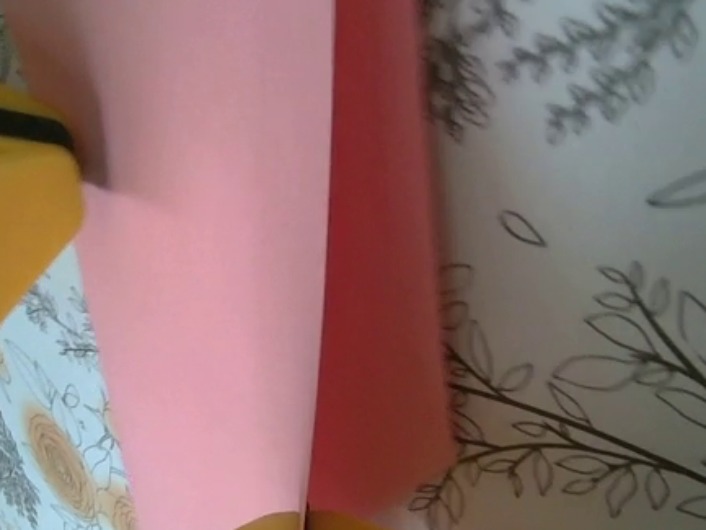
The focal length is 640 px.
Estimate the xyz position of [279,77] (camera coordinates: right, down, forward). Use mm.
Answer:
(-10, -24, 83)

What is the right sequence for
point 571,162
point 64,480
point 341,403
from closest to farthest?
point 571,162 < point 341,403 < point 64,480

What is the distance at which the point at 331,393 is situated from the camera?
92mm

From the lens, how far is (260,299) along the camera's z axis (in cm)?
9.9

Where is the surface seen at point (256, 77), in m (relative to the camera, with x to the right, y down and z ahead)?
(-0.013, -0.025, 0.086)

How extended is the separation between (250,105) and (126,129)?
0.032 m

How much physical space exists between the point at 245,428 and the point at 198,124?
54 millimetres

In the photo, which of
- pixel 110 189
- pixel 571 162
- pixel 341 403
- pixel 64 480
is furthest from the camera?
pixel 64 480

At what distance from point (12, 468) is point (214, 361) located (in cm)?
16.5

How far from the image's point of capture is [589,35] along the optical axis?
0.205 ft

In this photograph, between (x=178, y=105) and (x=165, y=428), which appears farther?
(x=165, y=428)

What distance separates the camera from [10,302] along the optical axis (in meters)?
0.102

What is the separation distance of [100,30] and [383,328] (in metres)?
0.069

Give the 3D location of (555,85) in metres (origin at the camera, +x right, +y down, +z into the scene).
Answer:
(0.020, -0.018, 0.066)

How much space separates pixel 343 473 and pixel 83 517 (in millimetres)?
139

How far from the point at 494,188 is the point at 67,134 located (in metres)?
0.085

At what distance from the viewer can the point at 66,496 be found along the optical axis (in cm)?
19.8

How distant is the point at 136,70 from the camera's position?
0.102 m

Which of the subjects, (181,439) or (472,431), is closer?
(472,431)

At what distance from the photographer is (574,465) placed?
78mm

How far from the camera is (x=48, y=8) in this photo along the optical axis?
0.113 meters

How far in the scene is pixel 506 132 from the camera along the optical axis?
70 millimetres

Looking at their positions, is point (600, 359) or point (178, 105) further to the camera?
point (178, 105)
